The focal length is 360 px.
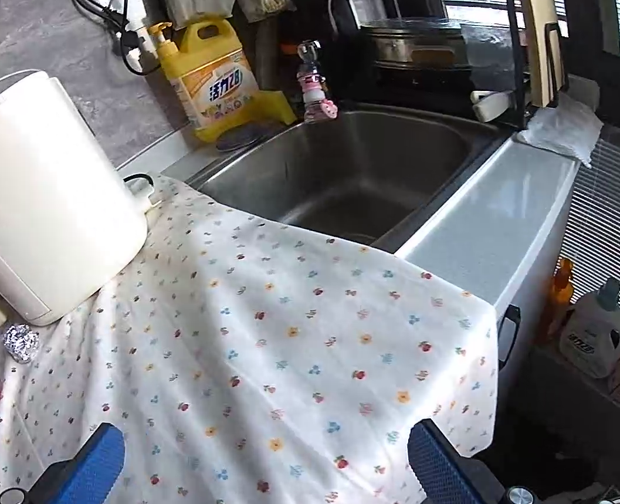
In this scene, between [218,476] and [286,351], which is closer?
[218,476]

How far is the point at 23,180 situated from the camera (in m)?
0.265

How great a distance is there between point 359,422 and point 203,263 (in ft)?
0.649

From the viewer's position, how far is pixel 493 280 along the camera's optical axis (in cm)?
24.8

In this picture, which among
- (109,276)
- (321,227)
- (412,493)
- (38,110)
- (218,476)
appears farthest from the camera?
(321,227)

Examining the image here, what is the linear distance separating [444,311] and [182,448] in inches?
7.76

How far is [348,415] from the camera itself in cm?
19.3

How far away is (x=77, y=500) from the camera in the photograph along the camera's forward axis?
0.060 m

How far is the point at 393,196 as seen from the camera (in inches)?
22.87

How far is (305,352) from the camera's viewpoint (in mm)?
231

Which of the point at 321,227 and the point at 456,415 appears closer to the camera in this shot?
the point at 456,415

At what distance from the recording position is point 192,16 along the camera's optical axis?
19.07 inches

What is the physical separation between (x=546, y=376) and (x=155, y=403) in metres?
0.890

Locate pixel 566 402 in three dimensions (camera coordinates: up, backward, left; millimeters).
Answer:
(-339, -701, -684)

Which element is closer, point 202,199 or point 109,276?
point 109,276

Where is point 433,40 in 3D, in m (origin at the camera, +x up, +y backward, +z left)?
(0.310, -0.435, -0.182)

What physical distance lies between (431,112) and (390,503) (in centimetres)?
49.0

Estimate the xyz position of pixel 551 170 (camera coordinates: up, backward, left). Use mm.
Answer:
(104, -334, -272)

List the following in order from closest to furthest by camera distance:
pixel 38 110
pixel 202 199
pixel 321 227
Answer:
pixel 38 110, pixel 202 199, pixel 321 227

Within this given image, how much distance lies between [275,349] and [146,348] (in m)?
0.123

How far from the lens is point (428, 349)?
0.701ft

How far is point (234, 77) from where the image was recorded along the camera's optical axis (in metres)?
0.571

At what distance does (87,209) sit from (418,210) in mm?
329
